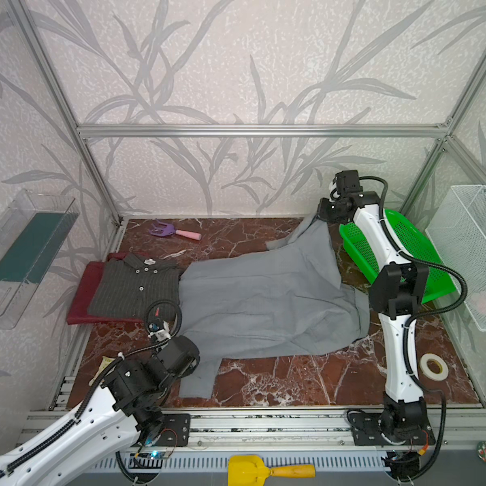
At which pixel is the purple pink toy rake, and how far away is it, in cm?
(163, 229), 121.3 cm
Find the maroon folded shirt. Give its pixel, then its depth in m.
(87, 282), 1.021 m
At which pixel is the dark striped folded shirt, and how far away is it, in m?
(132, 285), 0.967 m
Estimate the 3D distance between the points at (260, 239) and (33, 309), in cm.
75.4
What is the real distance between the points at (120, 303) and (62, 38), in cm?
74.2
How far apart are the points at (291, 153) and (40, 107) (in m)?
0.78
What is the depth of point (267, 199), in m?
1.24
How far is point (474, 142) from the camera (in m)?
0.90
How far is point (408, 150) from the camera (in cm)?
106.1
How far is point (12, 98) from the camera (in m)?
0.73
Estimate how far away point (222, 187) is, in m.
1.18
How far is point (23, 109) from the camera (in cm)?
76.8
